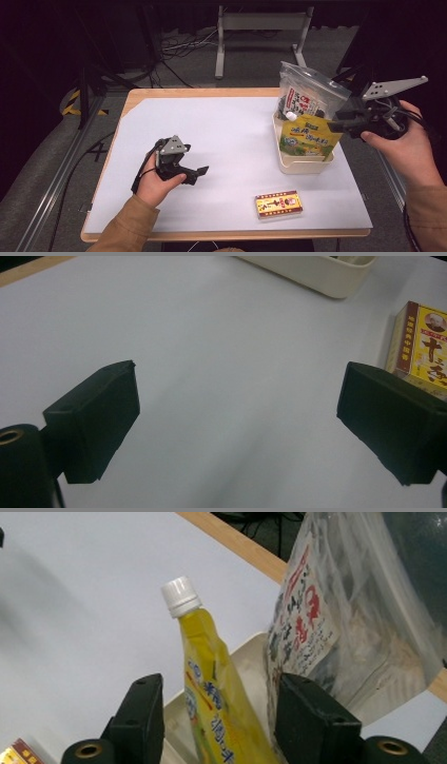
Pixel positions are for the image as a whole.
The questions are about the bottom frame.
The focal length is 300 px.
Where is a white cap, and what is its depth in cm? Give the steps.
Pixel: (180, 596)
Edge pixels: (172, 580), (188, 612)
Apparent size = √((188 − 172)² + (612 − 580)²) = 36 px
Actual size ≈ 2.1 cm
Depth = focal length × actual size / apparent size = 300 × 2.1 / 36 = 17.5 cm
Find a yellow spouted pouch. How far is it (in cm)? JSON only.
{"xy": [223, 731], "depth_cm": 20.9}
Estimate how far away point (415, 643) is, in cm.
10.7
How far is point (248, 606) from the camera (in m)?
0.459
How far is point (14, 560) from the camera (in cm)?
47.9
